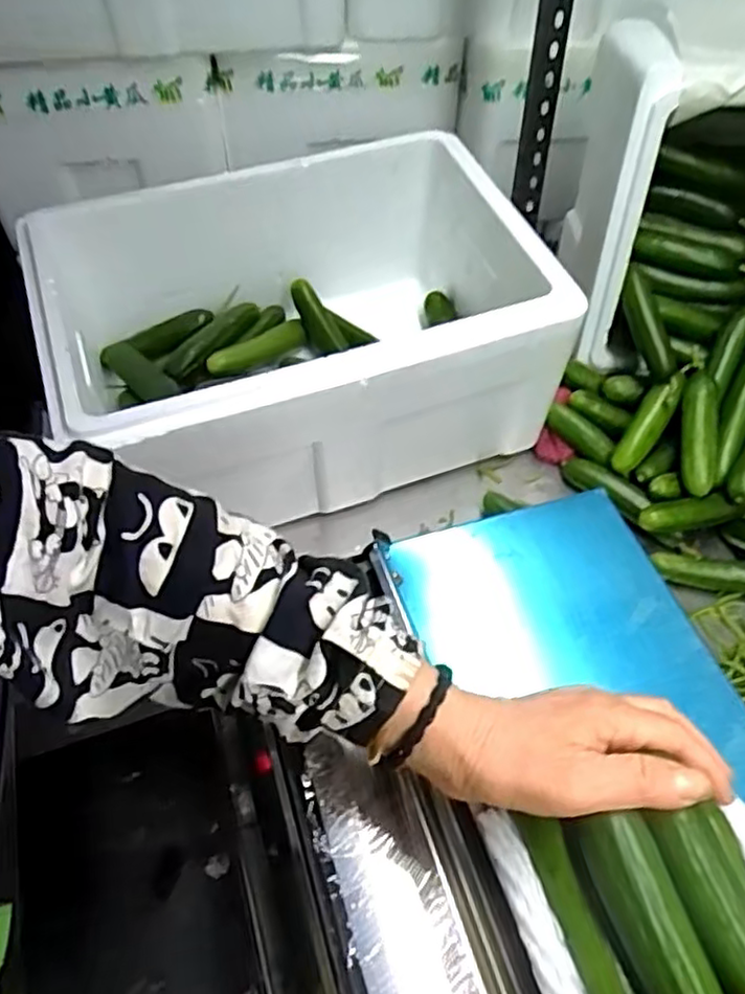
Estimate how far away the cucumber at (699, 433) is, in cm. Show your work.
Endpoints: (701, 369), (698, 497)
True span: about 12.0 cm
Apparent span = sqrt((701 - 698)^2 + (497 - 369)^2) = 128 px
Focal length: about 710 px
Distance = focal length * true span / apparent span = 710 * 12.0 / 128 = 66.6 cm
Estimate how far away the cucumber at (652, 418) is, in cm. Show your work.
Endpoints: (680, 371), (620, 475)
True span: about 11.8 cm
Apparent span = sqrt((680 - 620)^2 + (475 - 371)^2) = 120 px
Distance = focal length * true span / apparent span = 710 * 11.8 / 120 = 69.8 cm
